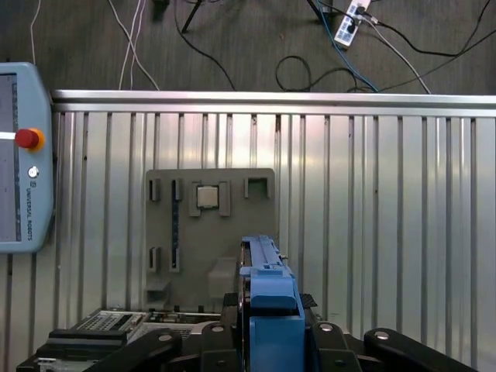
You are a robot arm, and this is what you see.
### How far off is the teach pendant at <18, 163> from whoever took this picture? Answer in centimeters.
Around 47.0 cm.

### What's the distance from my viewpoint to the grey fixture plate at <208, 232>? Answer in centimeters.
Around 49.0 cm.

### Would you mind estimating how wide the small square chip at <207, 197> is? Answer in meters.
Around 0.033 m.

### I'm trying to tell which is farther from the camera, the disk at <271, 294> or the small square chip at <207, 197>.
The small square chip.

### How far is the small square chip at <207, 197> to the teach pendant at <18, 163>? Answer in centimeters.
Around 29.6 cm.

